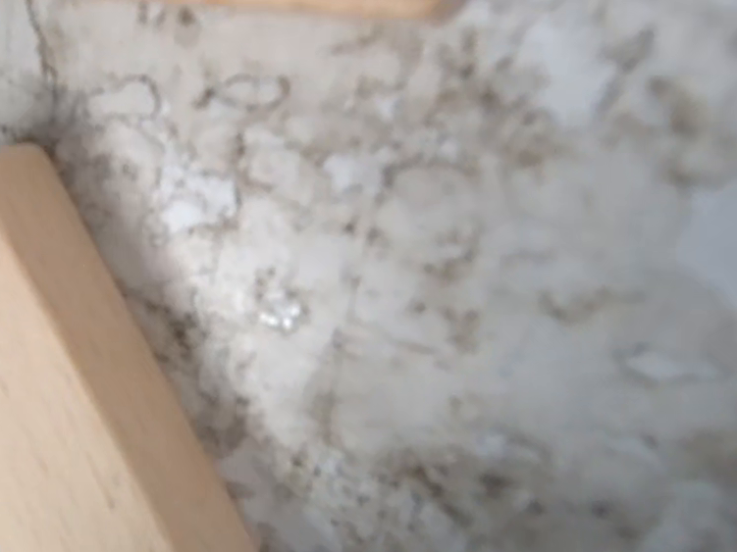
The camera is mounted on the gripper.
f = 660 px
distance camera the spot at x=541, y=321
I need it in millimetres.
It's about 71 mm away.
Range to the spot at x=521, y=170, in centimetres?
6.8 cm from the camera.
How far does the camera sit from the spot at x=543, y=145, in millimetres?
It's 67 mm away.
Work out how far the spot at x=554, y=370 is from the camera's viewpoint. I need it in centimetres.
Around 7.2 cm.
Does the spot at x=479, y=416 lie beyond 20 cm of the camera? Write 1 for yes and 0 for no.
0
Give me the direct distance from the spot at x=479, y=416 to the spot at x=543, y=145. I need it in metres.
Somewhere around 0.025 m.
